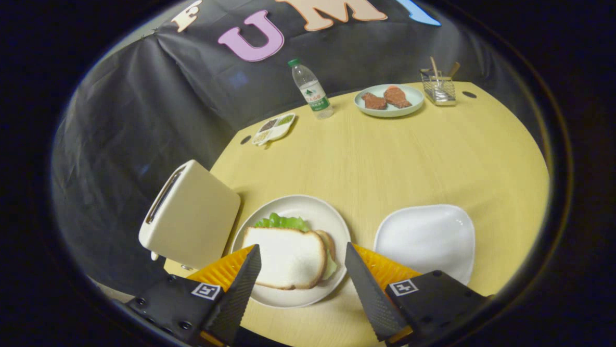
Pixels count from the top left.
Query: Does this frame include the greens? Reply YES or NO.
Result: YES
